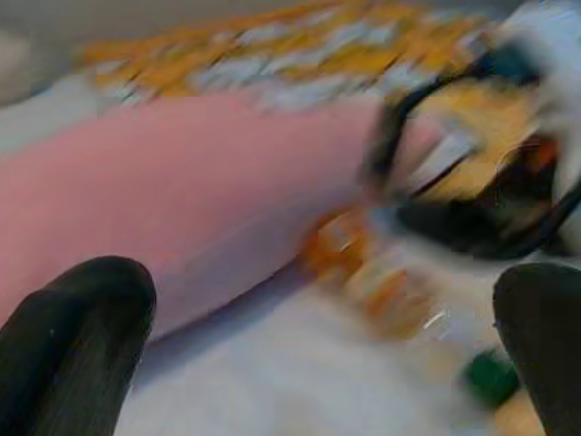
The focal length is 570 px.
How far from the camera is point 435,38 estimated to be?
1.000 m

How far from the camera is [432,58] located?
90.1 centimetres

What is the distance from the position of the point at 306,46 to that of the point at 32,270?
2.804ft

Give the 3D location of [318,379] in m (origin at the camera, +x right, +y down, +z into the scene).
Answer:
(0.018, 0.104, 0.362)

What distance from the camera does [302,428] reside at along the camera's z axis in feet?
1.093

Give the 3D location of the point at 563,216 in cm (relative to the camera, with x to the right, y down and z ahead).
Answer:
(10.6, 0.0, 22.2)

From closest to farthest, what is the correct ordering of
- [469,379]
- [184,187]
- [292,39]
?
[469,379], [184,187], [292,39]

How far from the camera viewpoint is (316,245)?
42.7cm

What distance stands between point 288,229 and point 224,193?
56 millimetres

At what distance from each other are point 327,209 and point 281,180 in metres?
0.046

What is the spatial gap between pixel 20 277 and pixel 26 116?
0.725 metres

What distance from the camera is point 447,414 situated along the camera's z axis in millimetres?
331

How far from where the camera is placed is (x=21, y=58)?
1032 mm

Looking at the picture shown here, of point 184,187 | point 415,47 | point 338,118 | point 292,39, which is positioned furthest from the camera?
point 292,39

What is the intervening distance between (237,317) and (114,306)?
0.343 metres

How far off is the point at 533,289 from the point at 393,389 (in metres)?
0.273

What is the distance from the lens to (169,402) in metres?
0.359

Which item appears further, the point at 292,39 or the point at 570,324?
the point at 292,39

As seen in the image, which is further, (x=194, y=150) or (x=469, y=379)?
(x=194, y=150)

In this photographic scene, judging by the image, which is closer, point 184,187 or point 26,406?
point 26,406

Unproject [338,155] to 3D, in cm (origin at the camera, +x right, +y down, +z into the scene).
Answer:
(3.6, -4.6, 42.4)

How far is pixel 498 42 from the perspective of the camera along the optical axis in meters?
0.249

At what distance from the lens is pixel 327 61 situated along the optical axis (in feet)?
3.189
